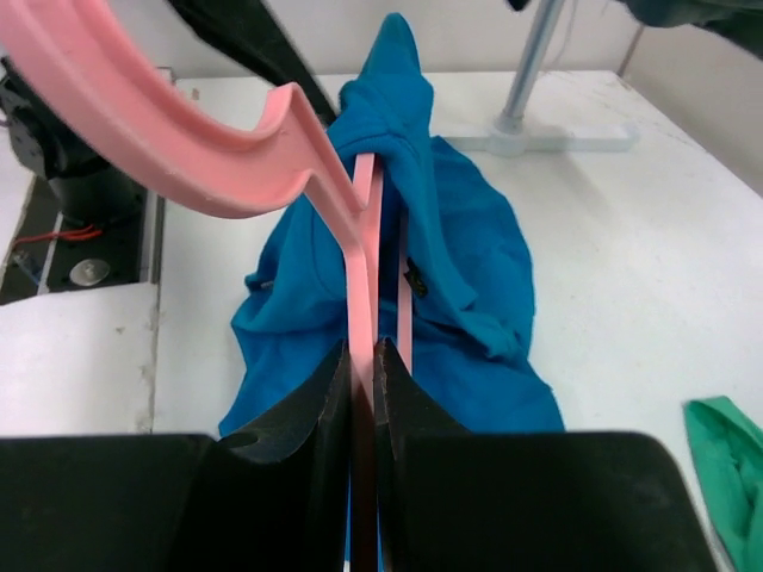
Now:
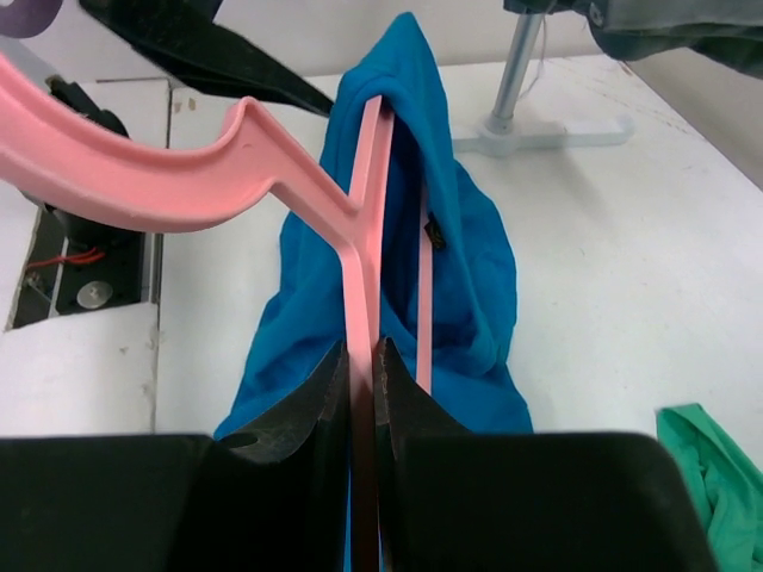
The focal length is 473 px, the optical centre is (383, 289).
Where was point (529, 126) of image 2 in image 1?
[536, 129]
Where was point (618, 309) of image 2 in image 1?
[635, 303]
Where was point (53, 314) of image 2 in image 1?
[42, 290]
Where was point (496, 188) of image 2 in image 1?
[507, 186]
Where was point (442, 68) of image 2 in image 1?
[447, 75]
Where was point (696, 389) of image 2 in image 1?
[721, 382]
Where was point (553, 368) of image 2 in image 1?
[576, 359]
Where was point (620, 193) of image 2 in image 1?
[628, 195]
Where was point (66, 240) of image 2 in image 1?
[60, 215]
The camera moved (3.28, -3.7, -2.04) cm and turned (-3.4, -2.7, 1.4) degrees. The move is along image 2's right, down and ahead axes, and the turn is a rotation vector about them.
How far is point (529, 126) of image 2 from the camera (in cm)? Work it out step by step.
In image 1: (536, 129)
Lens distortion: small
Without the rotation = (536, 129) rotated by (3.4, 2.7, -1.4) degrees = (560, 90)
Shift in y = 90 - 126 = -36 px
Pixels from centre = 90 - 289 = -199 px
Depth = (focal length * move down - pixels from centre * move ahead) / shift = (473 * (-3.7) - (-199) * (-2.04)) / (-36) = (-1750.1 - 405.96) / (-36) = -2156.06 / (-36) = 59.9 cm
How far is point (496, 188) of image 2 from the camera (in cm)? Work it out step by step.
In image 1: (507, 186)
Lens distortion: small
Without the rotation = (507, 186) rotated by (3.4, 2.7, -1.4) degrees = (530, 151)
Shift in y = 151 - 188 = -37 px
Pixels from centre = 151 - 289 = -138 px
Depth = (focal length * move down - pixels from centre * move ahead) / shift = (473 * (-3.7) - (-138) * (-2.04)) / (-37) = (-1750.1 - 281.52) / (-37) = -2031.62 / (-37) = 54.9 cm
